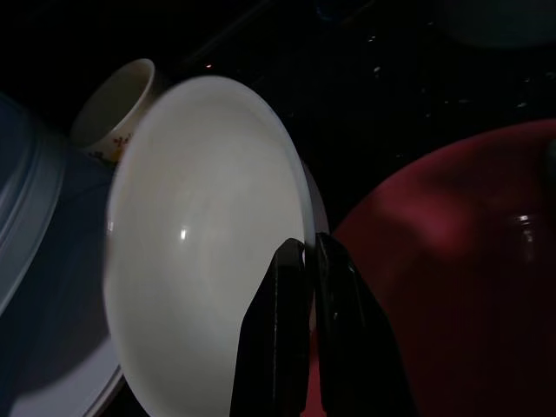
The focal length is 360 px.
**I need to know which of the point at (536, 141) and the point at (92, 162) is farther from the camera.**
the point at (92, 162)

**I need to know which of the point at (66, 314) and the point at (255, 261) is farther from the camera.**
the point at (66, 314)

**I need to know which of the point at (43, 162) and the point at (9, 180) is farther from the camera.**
the point at (43, 162)

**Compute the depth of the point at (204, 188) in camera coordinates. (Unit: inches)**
about 7.2 inches

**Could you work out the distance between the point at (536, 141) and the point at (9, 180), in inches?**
about 9.3 inches

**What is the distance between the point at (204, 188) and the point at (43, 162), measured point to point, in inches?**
about 3.7 inches

